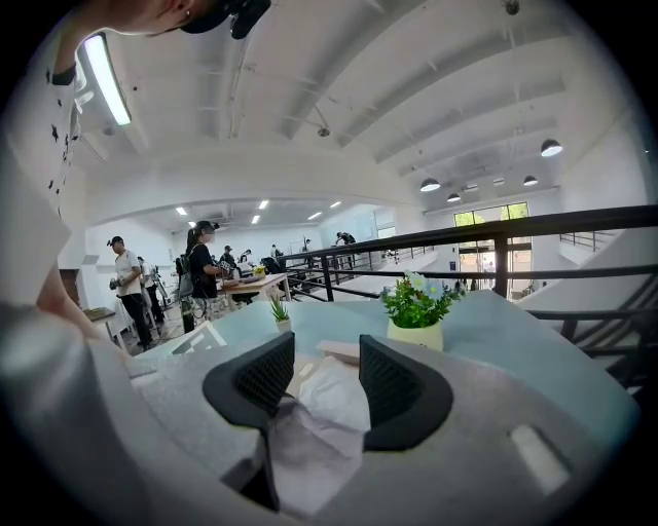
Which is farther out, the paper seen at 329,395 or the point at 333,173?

Of the paper seen at 329,395 and the point at 333,173, the one farther from the camera is the point at 333,173.

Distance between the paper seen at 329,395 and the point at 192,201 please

The actual distance between the paper seen at 329,395 and the point at 192,201 is close to 328 cm.

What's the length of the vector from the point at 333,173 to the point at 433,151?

As the crow flies, the point at 333,173 to the point at 433,151 is 337 cm.

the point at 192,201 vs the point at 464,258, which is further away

For the point at 192,201 versus the point at 464,258, the deeper object is the point at 464,258.

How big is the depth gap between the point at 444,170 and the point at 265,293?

Taking the point at 265,293 as the reference, the point at 444,170 is farther away by 288 cm.

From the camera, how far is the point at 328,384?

The camera is separated from the point at 328,384 by 25 cm.

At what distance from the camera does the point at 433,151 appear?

Looking through the camera, the point at 433,151 is about 371 cm away.

